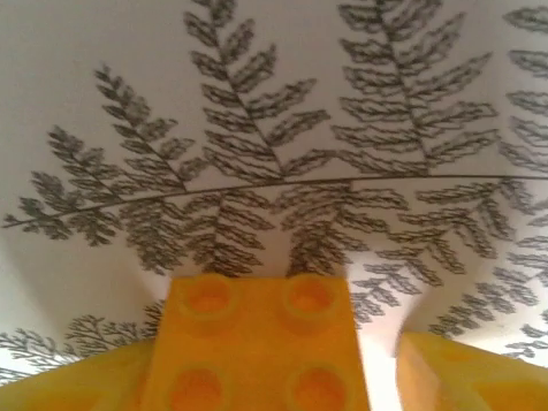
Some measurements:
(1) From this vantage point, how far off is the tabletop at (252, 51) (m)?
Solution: The tabletop at (252, 51) sits about 0.05 metres away.
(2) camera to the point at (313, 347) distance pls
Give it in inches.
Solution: 3 inches, roughly.
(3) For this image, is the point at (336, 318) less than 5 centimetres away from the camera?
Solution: No
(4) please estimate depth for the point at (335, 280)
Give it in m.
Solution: It's about 0.08 metres away.
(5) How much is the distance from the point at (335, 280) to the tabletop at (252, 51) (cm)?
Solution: About 4 centimetres.
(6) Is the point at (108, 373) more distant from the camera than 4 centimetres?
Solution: Yes
